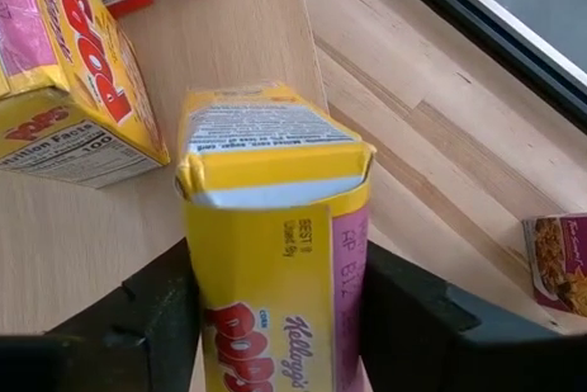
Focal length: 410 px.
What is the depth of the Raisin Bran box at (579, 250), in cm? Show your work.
Actual size ≈ 7.5 cm
Endpoints: (579, 213), (579, 315)
Size in pixels = 315 − 213 = 102 px
Depth = focal length × actual size ÷ size in pixels = 410 × 7.5 ÷ 102 = 30.1 cm
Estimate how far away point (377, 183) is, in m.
0.360
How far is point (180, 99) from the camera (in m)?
0.223
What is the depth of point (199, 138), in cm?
8.7
